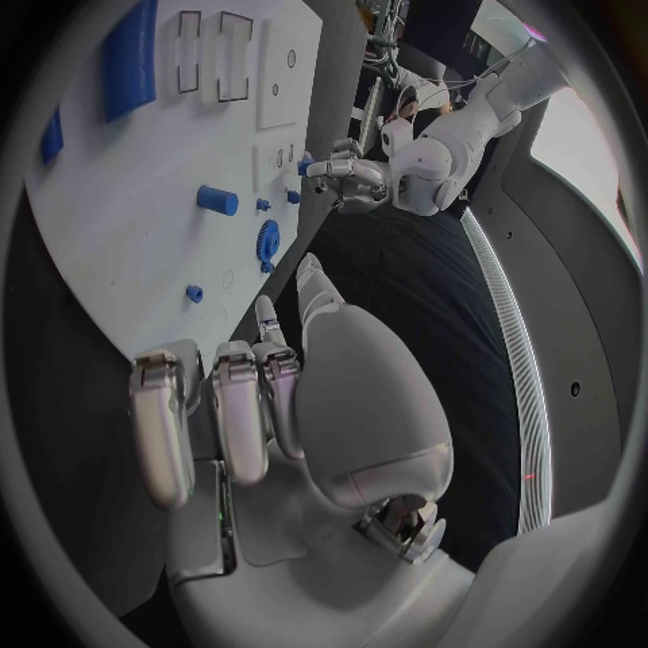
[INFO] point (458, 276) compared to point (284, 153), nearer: point (284, 153)
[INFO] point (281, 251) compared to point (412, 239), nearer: point (281, 251)
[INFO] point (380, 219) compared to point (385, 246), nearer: point (385, 246)
